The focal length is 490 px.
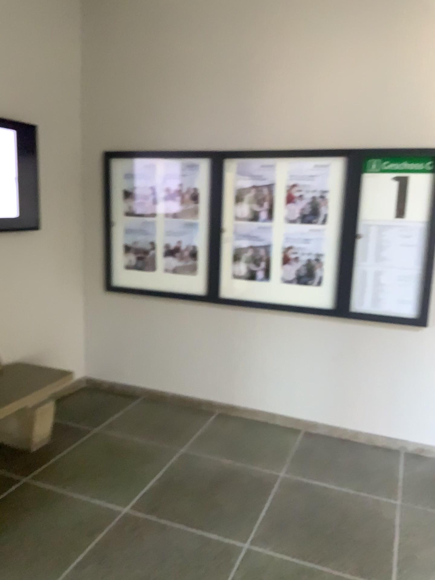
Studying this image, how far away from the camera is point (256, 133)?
3.45 meters

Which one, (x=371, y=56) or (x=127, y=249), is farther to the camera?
(x=127, y=249)

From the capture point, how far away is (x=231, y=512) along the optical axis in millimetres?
2602

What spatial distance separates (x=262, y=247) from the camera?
356 centimetres

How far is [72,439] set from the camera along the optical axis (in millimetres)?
3293

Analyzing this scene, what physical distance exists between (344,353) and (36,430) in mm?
2135

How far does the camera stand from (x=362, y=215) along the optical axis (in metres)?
3.26

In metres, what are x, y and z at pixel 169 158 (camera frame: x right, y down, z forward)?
(-0.35, -0.95, 3.70)

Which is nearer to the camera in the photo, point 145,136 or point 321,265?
point 321,265

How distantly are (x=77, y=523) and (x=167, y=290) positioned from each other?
6.07ft

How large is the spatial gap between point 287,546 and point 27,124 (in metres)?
3.06

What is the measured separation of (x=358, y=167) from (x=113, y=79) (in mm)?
2010

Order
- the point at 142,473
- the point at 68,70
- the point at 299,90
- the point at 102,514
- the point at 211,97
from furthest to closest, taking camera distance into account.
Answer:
the point at 68,70 > the point at 211,97 > the point at 299,90 > the point at 142,473 > the point at 102,514

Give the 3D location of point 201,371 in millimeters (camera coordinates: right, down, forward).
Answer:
(-119, 700, 3883)

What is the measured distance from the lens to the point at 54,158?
12.2 feet

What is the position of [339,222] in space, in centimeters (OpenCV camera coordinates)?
(84, -42, 332)

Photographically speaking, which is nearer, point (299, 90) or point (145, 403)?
point (299, 90)

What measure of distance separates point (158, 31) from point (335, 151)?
5.32 ft

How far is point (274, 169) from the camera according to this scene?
3422 mm

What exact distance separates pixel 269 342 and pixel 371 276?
0.88 metres

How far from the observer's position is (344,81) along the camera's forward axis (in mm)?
3170

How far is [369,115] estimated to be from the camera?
3145mm

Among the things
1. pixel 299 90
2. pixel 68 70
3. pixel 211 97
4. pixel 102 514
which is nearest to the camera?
pixel 102 514
